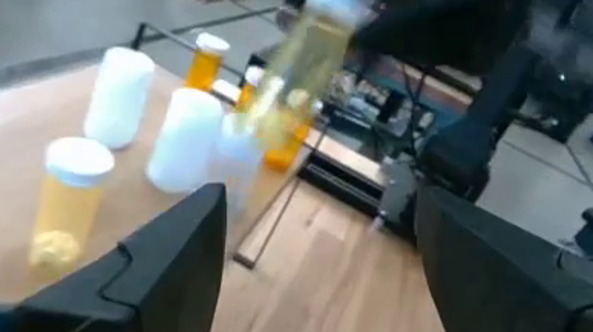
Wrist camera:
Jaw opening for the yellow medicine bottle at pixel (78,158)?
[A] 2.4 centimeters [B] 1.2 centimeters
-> [A] 2.4 centimeters
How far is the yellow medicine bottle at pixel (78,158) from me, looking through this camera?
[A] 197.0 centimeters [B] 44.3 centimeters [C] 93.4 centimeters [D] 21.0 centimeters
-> [D] 21.0 centimeters
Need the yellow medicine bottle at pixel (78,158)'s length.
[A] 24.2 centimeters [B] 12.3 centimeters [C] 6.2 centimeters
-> [C] 6.2 centimeters
